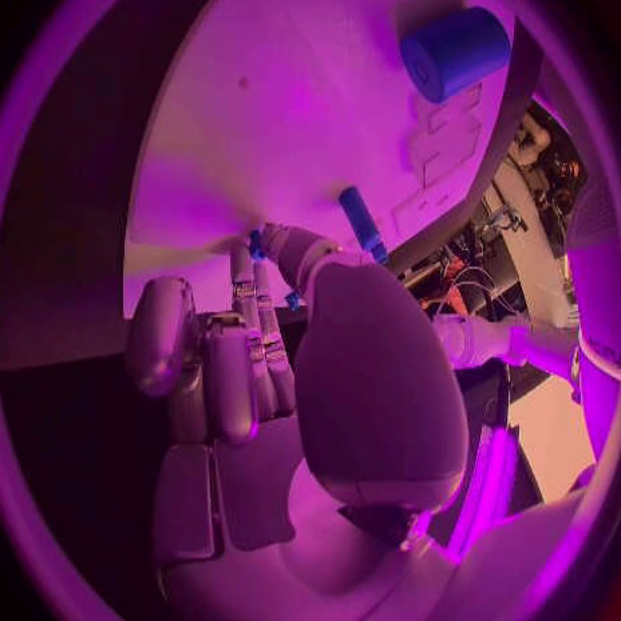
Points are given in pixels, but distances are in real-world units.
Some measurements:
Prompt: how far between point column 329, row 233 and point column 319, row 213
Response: 40 mm.

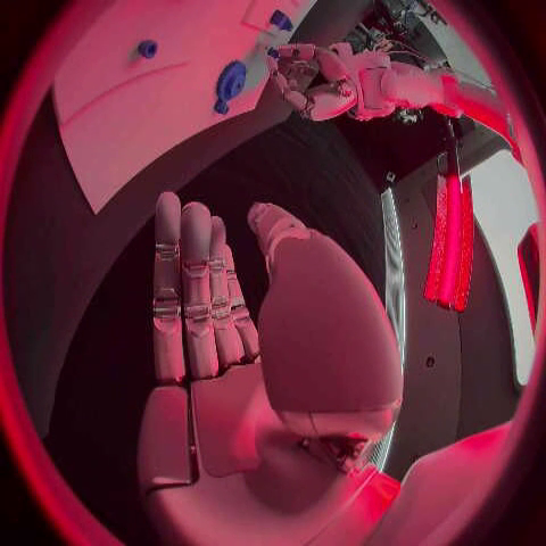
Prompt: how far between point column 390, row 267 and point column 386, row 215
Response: 898 mm.

